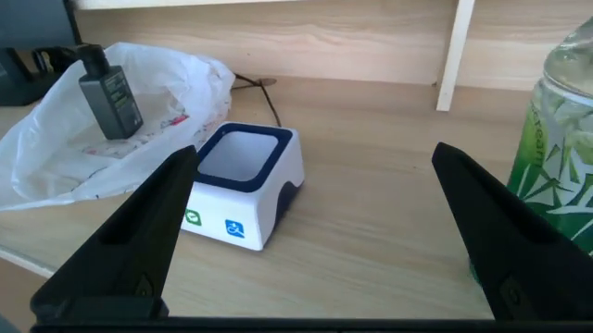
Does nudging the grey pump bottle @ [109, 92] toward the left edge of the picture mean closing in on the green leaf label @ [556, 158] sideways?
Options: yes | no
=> no
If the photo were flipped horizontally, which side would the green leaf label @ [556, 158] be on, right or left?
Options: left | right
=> left
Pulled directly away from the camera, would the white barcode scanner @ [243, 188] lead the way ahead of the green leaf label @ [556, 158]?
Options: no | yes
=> yes
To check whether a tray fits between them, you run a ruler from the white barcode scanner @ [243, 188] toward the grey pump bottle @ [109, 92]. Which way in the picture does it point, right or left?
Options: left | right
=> left
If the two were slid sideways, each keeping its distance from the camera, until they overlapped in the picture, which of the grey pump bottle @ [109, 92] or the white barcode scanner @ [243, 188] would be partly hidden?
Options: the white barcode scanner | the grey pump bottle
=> the grey pump bottle
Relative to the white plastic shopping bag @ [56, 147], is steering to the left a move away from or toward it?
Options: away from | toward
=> toward
